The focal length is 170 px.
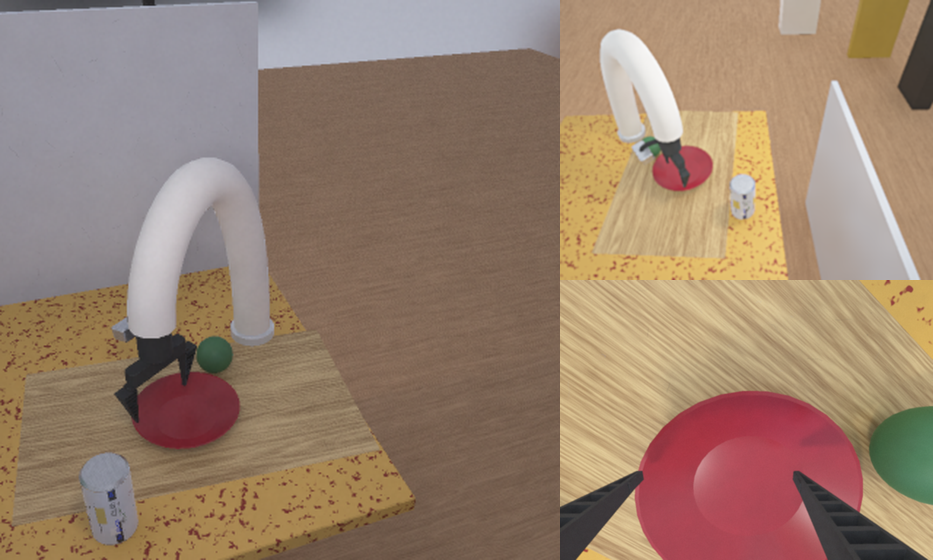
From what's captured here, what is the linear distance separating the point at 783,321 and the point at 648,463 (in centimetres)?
15.0

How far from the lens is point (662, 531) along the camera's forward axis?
0.483 ft

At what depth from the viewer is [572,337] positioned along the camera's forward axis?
129mm

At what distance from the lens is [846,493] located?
0.478 feet

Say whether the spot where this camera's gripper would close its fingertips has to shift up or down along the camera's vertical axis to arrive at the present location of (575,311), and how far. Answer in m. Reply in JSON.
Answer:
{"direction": "up", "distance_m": 0.119}

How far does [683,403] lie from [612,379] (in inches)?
2.30

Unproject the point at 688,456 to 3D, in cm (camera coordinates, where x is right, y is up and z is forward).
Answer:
(-4.9, -3.2, 14.5)

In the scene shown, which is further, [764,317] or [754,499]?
[754,499]

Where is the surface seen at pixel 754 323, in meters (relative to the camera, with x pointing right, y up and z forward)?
(0.007, 0.075, 0.132)

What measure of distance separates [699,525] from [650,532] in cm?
4.1

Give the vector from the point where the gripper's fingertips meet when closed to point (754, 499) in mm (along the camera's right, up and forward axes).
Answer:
(28, -36, 41)

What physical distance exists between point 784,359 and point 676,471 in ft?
0.426

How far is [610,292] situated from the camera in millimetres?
124

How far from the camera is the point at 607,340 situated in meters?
0.131

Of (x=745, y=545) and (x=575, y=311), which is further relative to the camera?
(x=745, y=545)

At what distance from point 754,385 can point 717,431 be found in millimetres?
49

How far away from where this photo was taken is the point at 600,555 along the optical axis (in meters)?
0.174

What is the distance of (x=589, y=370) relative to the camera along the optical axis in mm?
135

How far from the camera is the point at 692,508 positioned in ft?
0.523

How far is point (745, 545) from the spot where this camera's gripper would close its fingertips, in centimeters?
10.0

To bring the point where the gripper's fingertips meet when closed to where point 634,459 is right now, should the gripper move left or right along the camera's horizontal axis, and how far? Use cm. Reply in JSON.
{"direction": "left", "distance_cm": 8.1}

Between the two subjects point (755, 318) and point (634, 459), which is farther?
point (634, 459)

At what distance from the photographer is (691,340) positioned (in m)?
0.133

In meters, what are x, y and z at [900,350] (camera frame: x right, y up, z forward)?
(0.128, 0.057, 0.141)
